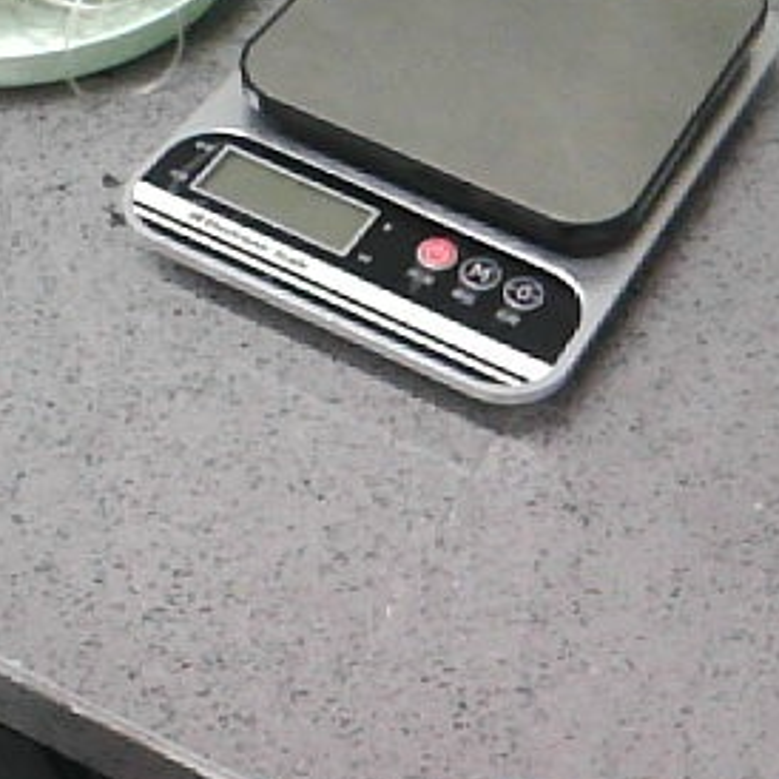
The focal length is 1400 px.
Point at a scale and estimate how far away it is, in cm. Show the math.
Position in the image: (453, 149)
Opposite edges: (286, 3), (656, 243)
Span in pixels = √((656 - 286)² + (243 - 3)²) = 441 px
Actual span ≈ 14.2 cm
Distance from the camera = focal length · actual span / span in pixels = 1400 · 14.2 / 441 = 45.1 cm
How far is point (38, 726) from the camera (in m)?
0.36
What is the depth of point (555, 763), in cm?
34.8
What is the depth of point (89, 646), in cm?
35.8
